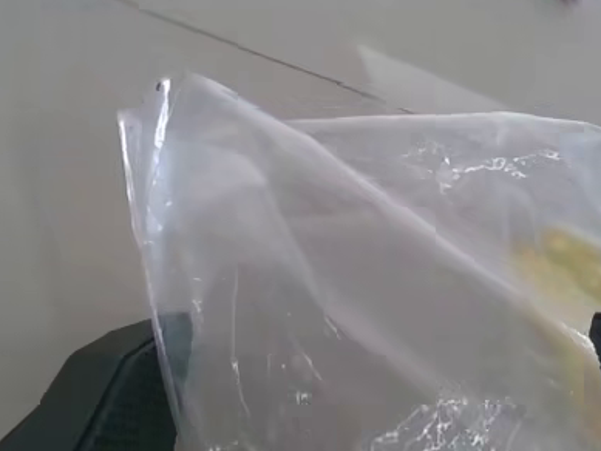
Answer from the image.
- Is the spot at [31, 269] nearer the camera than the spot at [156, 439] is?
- No
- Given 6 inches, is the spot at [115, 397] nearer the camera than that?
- Yes
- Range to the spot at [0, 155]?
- 4.8 inches from the camera.
